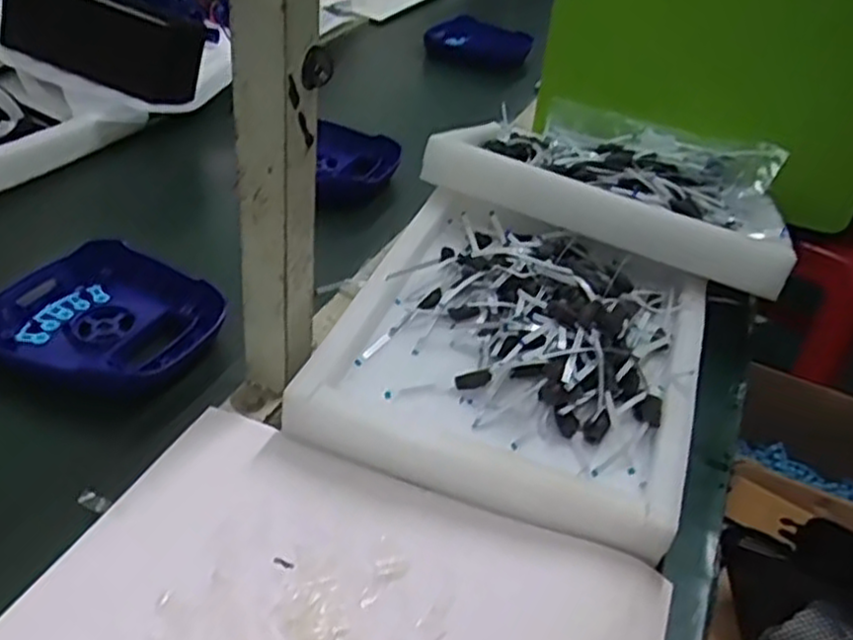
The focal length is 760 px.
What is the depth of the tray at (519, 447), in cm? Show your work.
Endpoints: (286, 385), (678, 523)
True span ≈ 35.0 cm
Span in pixels = sqrt((678 - 286)^2 + (523 - 385)^2) = 416 px
Distance from the camera = focal length * true span / span in pixels = 760 * 35.0 / 416 = 63.9 cm
